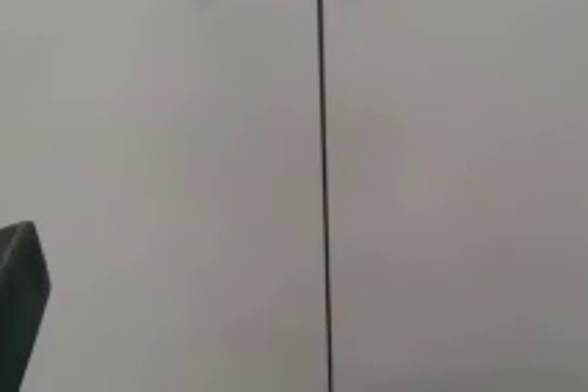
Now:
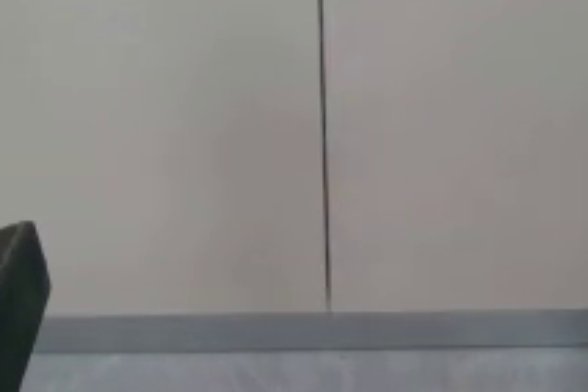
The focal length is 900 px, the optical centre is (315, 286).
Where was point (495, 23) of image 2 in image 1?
[535, 136]
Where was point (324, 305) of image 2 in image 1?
out of view
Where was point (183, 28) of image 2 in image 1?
[155, 142]
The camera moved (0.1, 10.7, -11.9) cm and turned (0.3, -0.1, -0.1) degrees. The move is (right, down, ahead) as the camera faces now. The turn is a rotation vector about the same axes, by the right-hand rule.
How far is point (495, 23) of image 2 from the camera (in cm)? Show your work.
Match in image 1: (535, 136)
Lens distortion: small
Without the rotation = (535, 136) rotated by (-0.3, 0.1, 0.1) degrees = (537, 141)
Shift in y = 141 - 23 = 118 px
Pixels from centre = 141 - 286 = -145 px
Depth = (focal length * move down - pixels from centre * move ahead) / shift = (900 * 10.7 - (-145) * (-11.9)) / 118 = (9630 - 1725.5) / 118 = 7904.5 / 118 = 67.0 cm
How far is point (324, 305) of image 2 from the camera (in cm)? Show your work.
Match in image 1: out of view, so can't triangulate
Estimated depth ≈ 88.3 cm
